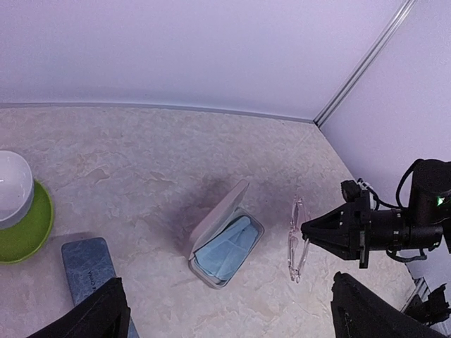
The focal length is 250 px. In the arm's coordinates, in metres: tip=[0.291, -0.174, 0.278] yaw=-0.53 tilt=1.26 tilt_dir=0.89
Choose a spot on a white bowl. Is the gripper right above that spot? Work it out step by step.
White bowl: pixel (16, 177)
Where the gripper would land: (144, 335)
Error right in the picture: about -0.243 m
Error up in the picture: about 0.162 m
Picture right, in the arm's axes = (cos(yaw), sin(yaw)) = (cos(-0.53), sin(-0.53)) = (0.863, -0.506)
Picture up, in the arm's axes = (-sin(yaw), cos(yaw)) = (0.506, 0.863)
Move = error right * picture right + error up * picture up = -0.243 * (0.863, -0.506) + 0.162 * (0.506, 0.863) = (-0.128, 0.263) m
New position = tip + move = (0.291, -0.174) + (-0.128, 0.263) = (0.163, 0.089) m
Distance to move = sqrt((-0.128)^2 + 0.263^2) = 0.292 m
Lined up (within 0.02 m)? 0.292 >= 0.02, so no
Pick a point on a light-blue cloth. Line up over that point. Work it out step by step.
Light-blue cloth: pixel (223, 255)
Where the gripper would land: (144, 335)
Error right in the picture: about 0.111 m
Error up in the picture: about 0.146 m
Picture right, in the arm's axes = (cos(yaw), sin(yaw)) = (cos(-0.53), sin(-0.53)) = (0.863, -0.506)
Picture up, in the arm's axes = (-sin(yaw), cos(yaw)) = (0.506, 0.863)
Move = error right * picture right + error up * picture up = 0.111 * (0.863, -0.506) + 0.146 * (0.506, 0.863) = (0.170, 0.070) m
New position = tip + move = (0.291, -0.174) + (0.170, 0.070) = (0.461, -0.104) m
Distance to move = sqrt(0.170^2 + 0.070^2) = 0.184 m
Already lined up (within 0.02 m)? 0.184 >= 0.02, so no
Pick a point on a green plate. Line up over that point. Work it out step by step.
Green plate: pixel (24, 239)
Where the gripper would land: (144, 335)
Error right in the picture: about -0.202 m
Error up in the picture: about 0.089 m
Picture right, in the arm's axes = (cos(yaw), sin(yaw)) = (cos(-0.53), sin(-0.53)) = (0.863, -0.506)
Picture up, in the arm's axes = (-sin(yaw), cos(yaw)) = (0.506, 0.863)
Move = error right * picture right + error up * picture up = -0.202 * (0.863, -0.506) + 0.089 * (0.506, 0.863) = (-0.129, 0.179) m
New position = tip + move = (0.291, -0.174) + (-0.129, 0.179) = (0.162, 0.005) m
Distance to move = sqrt((-0.129)^2 + 0.179^2) = 0.221 m
Already lined up (within 0.02 m)? 0.221 >= 0.02, so no
